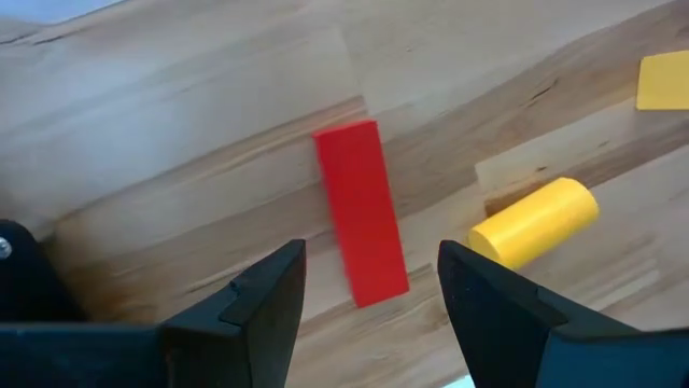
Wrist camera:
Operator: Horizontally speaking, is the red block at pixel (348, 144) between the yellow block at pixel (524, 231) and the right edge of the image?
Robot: no
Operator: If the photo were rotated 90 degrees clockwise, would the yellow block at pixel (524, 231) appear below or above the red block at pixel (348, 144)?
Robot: below
